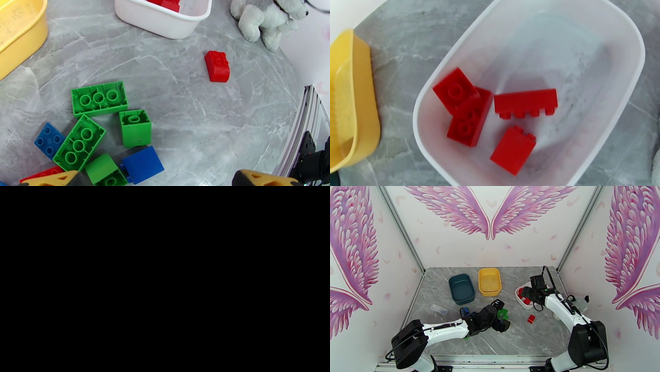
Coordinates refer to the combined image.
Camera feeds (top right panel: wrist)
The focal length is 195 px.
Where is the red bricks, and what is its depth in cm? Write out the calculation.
Location: (514, 152)
Endpoints: (503, 167), (524, 132)
Span in pixels = √((524 − 503)² + (167 − 132)²) = 41 px
Physical span ≈ 4.0 cm
Distance = focal length × physical span ÷ span in pixels = 195 × 4.0 ÷ 41 = 19.0 cm
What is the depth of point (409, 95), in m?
0.26
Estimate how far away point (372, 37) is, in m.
0.30
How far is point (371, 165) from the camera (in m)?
0.26
